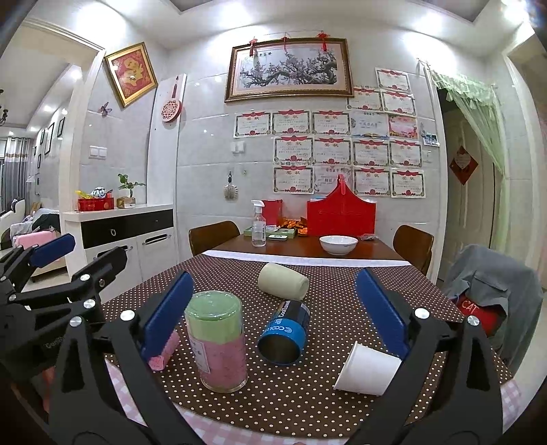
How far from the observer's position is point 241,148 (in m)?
1.501

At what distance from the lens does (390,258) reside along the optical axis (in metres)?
0.759

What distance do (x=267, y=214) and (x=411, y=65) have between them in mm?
1703

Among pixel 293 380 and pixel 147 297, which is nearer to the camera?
pixel 293 380

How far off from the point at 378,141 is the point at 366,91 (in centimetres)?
39.5

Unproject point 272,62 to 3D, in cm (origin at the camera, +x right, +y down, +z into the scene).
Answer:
(-1.5, -118.1, 137.7)

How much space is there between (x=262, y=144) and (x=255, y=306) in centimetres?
123.3

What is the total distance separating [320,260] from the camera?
0.763 metres

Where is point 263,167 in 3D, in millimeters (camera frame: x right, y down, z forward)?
(-77, -308, 1478)

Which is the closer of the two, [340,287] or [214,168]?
[340,287]

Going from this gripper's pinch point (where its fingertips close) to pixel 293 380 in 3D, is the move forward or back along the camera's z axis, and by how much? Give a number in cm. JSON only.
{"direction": "forward", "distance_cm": 9.8}

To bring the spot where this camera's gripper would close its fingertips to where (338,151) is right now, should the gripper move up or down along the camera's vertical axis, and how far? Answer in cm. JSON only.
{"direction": "up", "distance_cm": 44.3}

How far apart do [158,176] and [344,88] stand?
5.510 feet

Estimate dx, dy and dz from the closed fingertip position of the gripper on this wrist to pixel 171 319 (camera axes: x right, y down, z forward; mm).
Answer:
(-49, 14, -48)

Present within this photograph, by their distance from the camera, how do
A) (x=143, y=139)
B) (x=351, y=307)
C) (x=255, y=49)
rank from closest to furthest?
(x=351, y=307) → (x=255, y=49) → (x=143, y=139)

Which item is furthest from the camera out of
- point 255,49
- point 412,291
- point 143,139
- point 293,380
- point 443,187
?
point 143,139

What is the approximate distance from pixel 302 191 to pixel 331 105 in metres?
0.656

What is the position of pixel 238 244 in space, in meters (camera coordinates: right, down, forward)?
(-0.177, 0.161, 1.012)

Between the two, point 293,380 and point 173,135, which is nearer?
point 293,380

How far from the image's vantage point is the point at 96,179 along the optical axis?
1.116 meters

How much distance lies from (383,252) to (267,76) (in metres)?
1.451

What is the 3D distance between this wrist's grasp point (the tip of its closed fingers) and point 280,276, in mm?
367

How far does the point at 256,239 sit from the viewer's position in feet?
3.298

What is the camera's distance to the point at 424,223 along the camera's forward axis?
1.263 metres

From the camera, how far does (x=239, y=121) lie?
148.7 centimetres

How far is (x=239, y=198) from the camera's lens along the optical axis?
1.533 metres

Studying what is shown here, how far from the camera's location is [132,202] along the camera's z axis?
1.212 m
